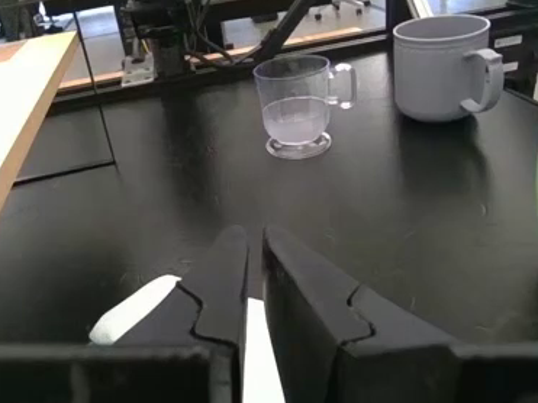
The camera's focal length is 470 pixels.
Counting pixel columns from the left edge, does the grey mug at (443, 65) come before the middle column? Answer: No
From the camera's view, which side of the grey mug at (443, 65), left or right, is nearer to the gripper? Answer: Left
